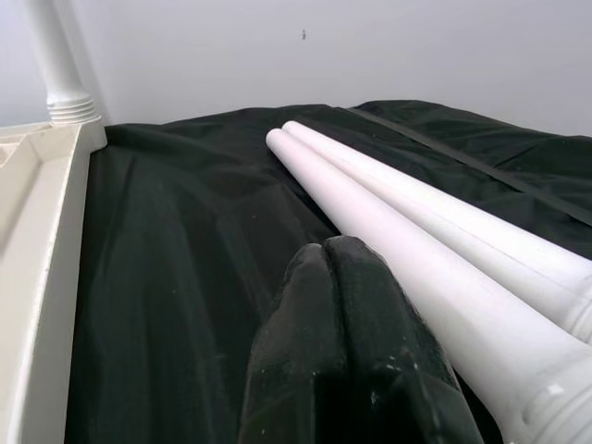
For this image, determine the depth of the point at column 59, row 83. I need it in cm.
Around 39.7 centimetres
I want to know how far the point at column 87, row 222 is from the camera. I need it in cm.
Around 26.9 centimetres
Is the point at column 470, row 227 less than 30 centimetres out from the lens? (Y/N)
Y
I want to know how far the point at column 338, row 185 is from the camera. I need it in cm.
Around 24.4 centimetres
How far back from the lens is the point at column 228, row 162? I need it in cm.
Around 35.6 centimetres
